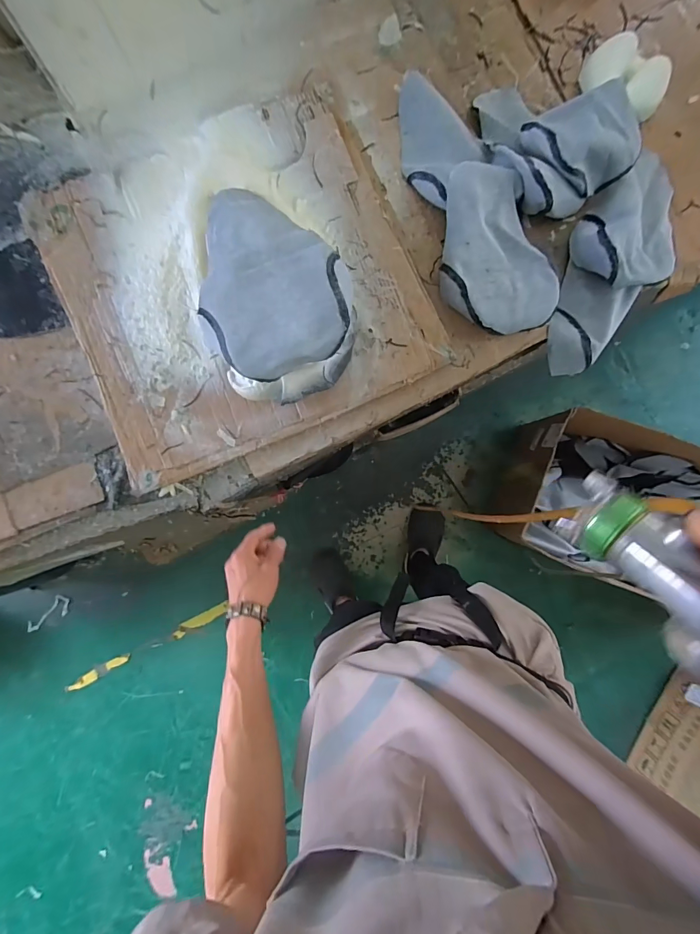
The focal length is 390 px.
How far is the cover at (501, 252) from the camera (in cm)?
66.5
